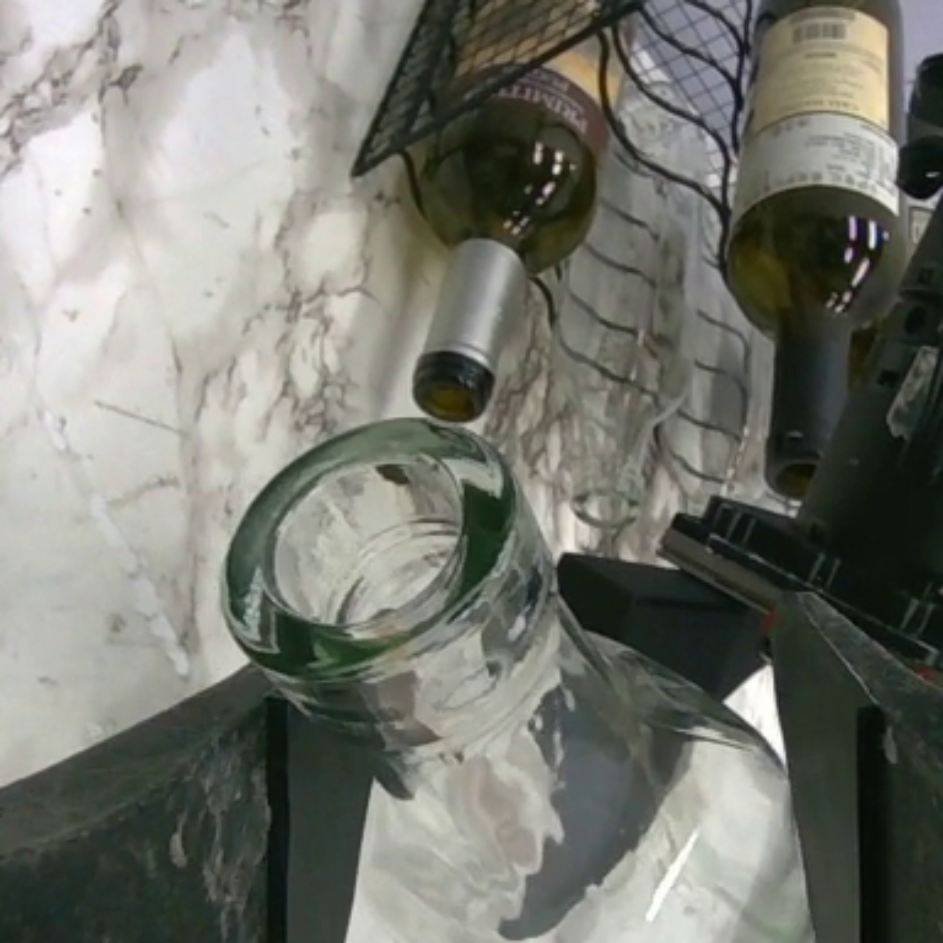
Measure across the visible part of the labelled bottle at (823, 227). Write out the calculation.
Real size ≈ 6.6 cm
Edge pixels: (733, 227), (900, 227)
Size in the image = 900 - 733 = 167 px
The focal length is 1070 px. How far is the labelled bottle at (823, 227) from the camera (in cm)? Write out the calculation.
Depth = focal length · real size / size in the image = 1070 · 6.6 / 167 = 42.3 cm
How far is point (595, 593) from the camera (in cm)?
21.8
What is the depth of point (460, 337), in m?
0.378
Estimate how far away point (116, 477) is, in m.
0.320
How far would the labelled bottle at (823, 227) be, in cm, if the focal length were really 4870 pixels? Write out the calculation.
Depth = focal length · real size / size in the image = 4870 · 6.6 / 167 = 192.5 cm
